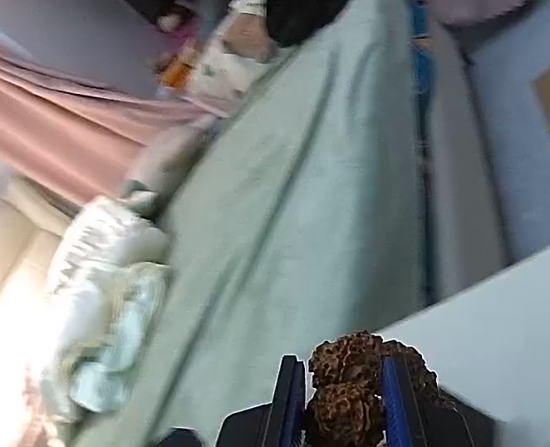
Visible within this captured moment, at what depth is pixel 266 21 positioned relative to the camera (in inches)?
59.35

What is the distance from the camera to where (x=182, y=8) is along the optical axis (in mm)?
2564

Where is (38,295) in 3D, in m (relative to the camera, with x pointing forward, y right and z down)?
(2.265, -1.148, 0.332)

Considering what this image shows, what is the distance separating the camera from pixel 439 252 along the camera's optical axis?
2.246 ft

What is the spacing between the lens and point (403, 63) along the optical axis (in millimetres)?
975

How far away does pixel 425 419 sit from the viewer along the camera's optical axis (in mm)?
89

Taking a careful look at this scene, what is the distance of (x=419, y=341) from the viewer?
1.149ft

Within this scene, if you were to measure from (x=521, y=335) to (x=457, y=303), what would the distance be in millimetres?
68

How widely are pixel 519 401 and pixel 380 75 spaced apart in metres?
0.718

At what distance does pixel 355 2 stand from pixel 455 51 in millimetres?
360

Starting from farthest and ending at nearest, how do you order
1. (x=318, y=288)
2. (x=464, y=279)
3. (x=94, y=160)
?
(x=94, y=160), (x=464, y=279), (x=318, y=288)

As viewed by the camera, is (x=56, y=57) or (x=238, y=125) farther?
(x=56, y=57)

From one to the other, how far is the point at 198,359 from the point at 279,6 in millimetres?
1138

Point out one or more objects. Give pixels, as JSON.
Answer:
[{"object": "brown seed bracelet", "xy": [346, 407]}]

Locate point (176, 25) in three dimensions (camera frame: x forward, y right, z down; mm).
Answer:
(2572, -548, -1057)

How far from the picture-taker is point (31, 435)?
1.254 metres

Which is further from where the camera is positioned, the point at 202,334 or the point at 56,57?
the point at 56,57

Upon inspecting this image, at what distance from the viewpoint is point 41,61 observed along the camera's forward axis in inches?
79.66
